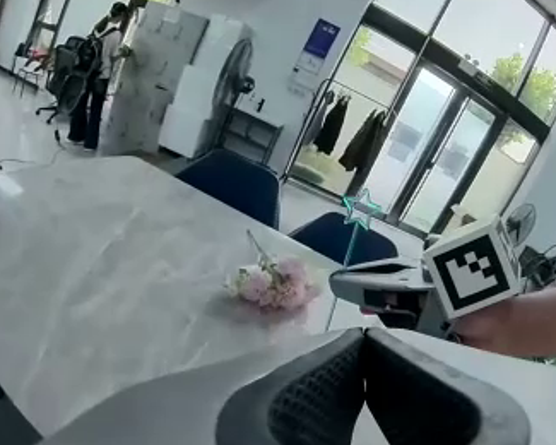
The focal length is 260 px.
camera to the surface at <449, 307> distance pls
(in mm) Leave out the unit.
182
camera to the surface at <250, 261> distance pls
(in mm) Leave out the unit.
656
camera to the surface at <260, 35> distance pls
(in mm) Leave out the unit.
3037
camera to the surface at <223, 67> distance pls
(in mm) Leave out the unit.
2518
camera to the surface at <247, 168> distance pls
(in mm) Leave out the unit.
1020
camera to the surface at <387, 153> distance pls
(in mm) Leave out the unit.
3596
